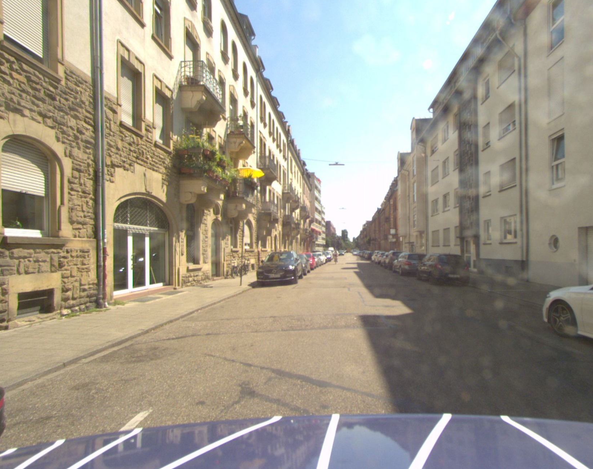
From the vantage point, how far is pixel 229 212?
19345 millimetres

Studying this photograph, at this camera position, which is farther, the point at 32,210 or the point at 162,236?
the point at 162,236

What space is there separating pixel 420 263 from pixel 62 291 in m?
14.1

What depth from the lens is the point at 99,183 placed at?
9.42 meters

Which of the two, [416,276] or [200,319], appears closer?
[200,319]

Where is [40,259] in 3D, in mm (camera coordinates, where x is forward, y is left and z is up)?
(7656, 5296, -551)

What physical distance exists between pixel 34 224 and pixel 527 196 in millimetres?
17678

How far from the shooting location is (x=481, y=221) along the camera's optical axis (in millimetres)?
18980

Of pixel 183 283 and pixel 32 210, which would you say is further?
pixel 183 283

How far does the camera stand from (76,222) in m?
8.71

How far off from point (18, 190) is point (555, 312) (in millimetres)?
10789

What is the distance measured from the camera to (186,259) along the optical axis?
1504 centimetres

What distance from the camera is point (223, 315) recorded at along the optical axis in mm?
9258

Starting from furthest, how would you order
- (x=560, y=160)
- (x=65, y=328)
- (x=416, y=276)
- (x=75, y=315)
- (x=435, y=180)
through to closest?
(x=435, y=180) > (x=416, y=276) > (x=560, y=160) > (x=75, y=315) > (x=65, y=328)

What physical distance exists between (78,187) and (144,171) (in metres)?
2.83

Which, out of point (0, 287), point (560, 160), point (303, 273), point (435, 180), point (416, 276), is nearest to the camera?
point (0, 287)

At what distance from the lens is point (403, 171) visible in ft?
142

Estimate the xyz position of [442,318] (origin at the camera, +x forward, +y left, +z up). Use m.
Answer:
(7.51, -3.57, -2.03)

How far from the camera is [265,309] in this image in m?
9.62

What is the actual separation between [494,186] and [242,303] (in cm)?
1507

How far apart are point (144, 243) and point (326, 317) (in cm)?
902

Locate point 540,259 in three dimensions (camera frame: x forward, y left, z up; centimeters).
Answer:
(1296, -1056, -107)

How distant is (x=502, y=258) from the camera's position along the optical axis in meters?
16.2
